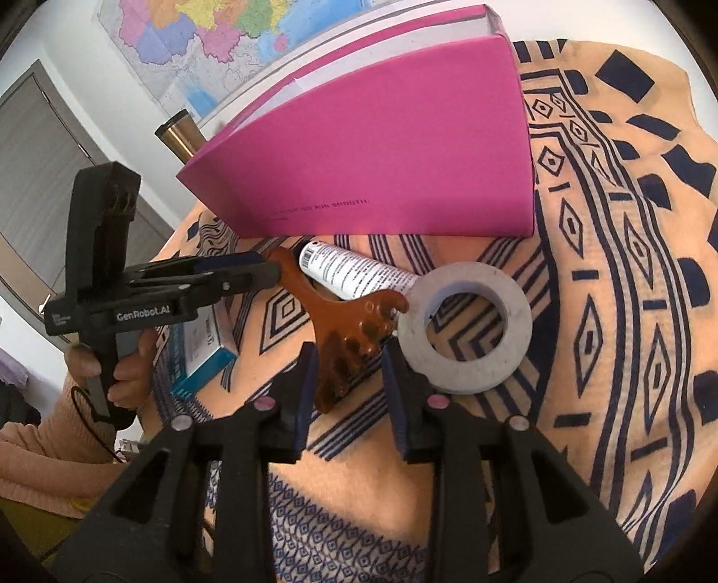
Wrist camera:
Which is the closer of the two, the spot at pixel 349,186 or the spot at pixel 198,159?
Of the two, the spot at pixel 349,186 and the spot at pixel 198,159, the one nearest the camera is the spot at pixel 349,186.
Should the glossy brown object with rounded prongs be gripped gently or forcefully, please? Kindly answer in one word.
Gently
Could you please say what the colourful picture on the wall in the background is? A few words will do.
A map
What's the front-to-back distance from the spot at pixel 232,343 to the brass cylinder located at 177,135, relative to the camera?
Subtracting the depth of the spot at pixel 232,343 from that of the brass cylinder located at 177,135 gives 23.3 cm.
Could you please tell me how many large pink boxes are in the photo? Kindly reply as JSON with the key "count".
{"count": 1}
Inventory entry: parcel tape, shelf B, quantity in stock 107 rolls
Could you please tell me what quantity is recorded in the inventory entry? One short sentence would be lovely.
The recorded quantity is 107 rolls.
